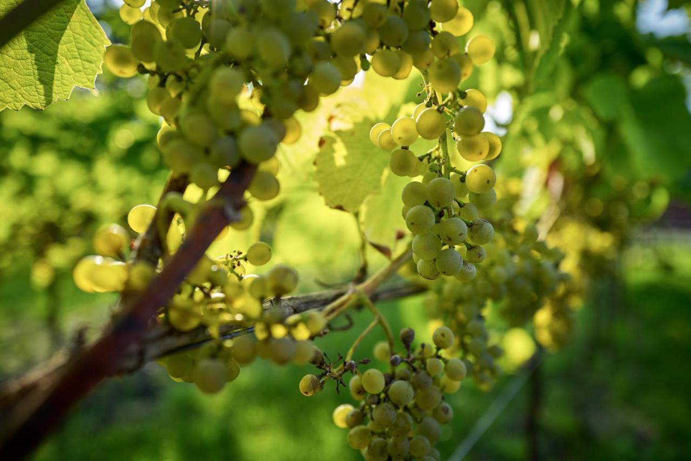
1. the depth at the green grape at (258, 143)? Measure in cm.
approximately 21.9 cm
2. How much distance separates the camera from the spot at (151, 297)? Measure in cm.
approximately 20.0 cm
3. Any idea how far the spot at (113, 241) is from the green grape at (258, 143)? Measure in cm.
approximately 6.6 cm
